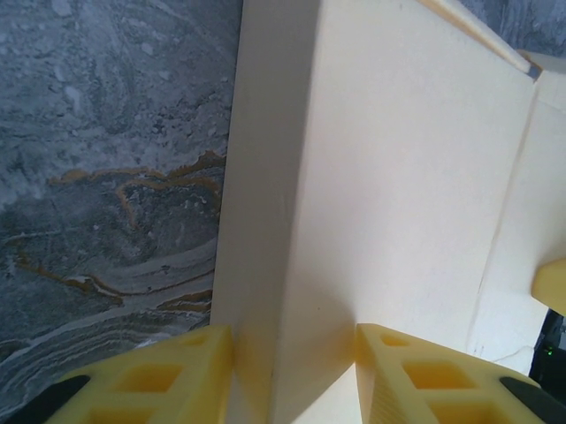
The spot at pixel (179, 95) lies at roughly 0.092 m from the camera.
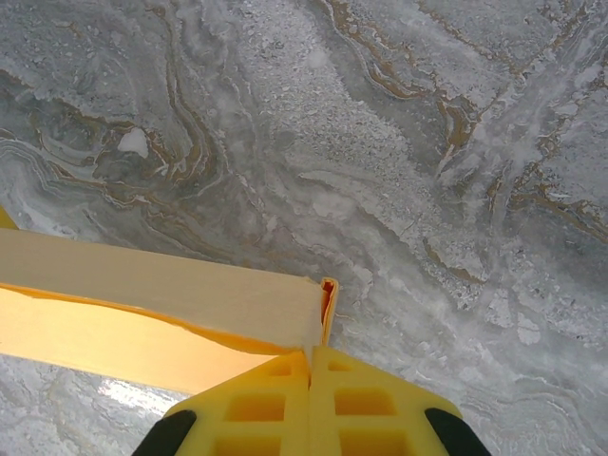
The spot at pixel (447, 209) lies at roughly 0.210 m from the camera.
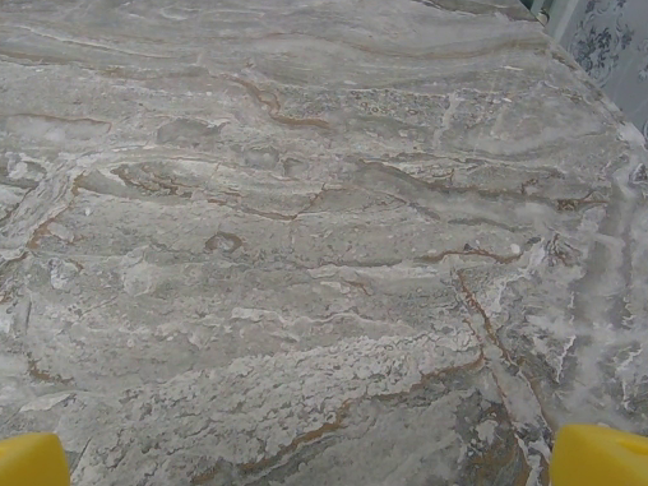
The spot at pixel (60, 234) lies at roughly 0.200 m from the camera.
